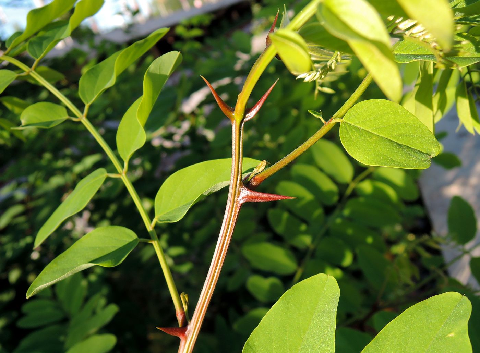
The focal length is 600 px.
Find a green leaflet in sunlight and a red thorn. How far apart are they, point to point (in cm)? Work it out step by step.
Green leaflet in sunlight: at (144, 105), depth ~ 19.9 cm
Red thorn: at (259, 196), depth ~ 17.2 cm
Difference in the image plane ~ 4.8 cm
Depth difference = 19.9 - 17.2 = 2.7 cm
Distance = sqrt(difference in the image plane**2 + depth difference**2) = sqrt(4.8**2 + 2.7**2) = 5.5 cm
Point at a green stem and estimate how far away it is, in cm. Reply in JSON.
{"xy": [314, 135], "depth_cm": 17.3}
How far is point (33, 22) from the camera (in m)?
0.242
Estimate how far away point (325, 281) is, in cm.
18.3
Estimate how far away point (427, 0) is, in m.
0.120
